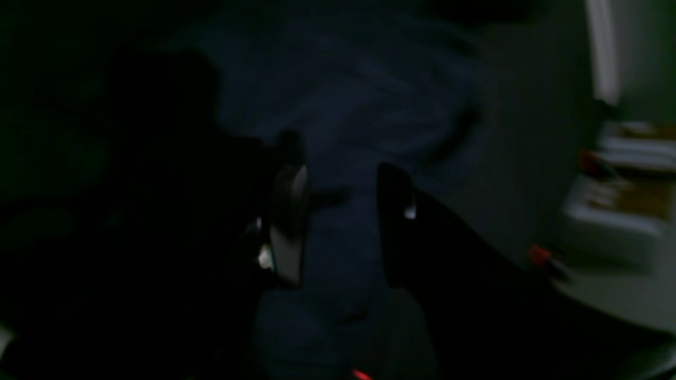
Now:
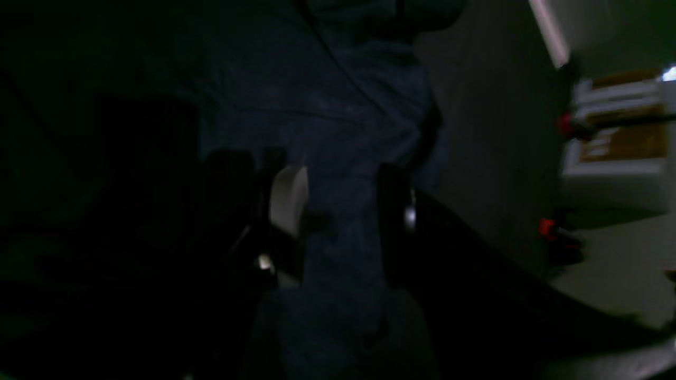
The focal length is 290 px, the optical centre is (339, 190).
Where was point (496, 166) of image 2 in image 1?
[513, 183]
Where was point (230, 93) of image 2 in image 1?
[282, 26]
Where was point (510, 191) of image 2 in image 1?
[519, 212]
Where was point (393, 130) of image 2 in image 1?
[429, 116]
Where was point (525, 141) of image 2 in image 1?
[546, 166]
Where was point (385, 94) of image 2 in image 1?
[431, 77]
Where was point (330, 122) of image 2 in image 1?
[372, 89]
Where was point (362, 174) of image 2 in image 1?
[389, 152]
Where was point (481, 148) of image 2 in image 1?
[504, 160]
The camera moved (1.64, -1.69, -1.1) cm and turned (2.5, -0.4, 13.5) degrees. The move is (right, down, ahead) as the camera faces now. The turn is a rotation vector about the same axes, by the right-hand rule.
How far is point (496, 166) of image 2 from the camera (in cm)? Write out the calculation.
Match in image 1: (513, 183)
Lens distortion: small
Corrected for the turn = (513, 183) rotated by (-2.5, 0.4, -13.5) degrees = (510, 155)
Shift in x = 510 - 496 = 14 px
Pixels from centre = 510 - 339 = 171 px
Depth = (focal length * move right - pixels from centre * move ahead) / shift = (290 * 1.64 - 171 * (-1.1)) / 14 = (475.6 - (-188.1)) / 14 = 663.7 / 14 = 47.4 cm
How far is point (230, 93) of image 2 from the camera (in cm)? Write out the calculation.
Match in image 1: (282, 26)
Lens distortion: small
Corrected for the turn = (282, 26) rotated by (-2.5, 0.4, -13.5) degrees = (251, 59)
Shift in y = 59 - 93 = -34 px
Pixels from centre = 59 - 190 = -131 px
Depth = (focal length * move down - pixels from centre * move ahead) / shift = (290 * (-1.69) - (-131) * (-1.1)) / (-34) = (-490.1 - 144.1) / (-34) = -634.2 / (-34) = 18.7 cm
